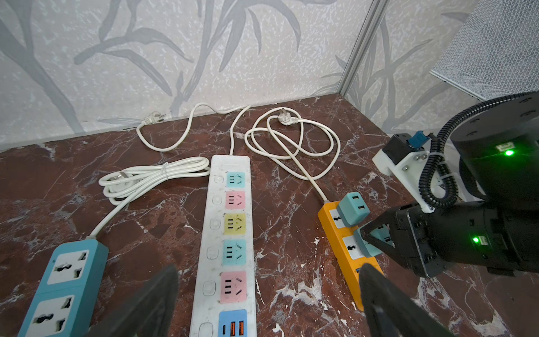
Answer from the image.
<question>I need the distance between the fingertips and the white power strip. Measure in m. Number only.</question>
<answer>0.218</answer>
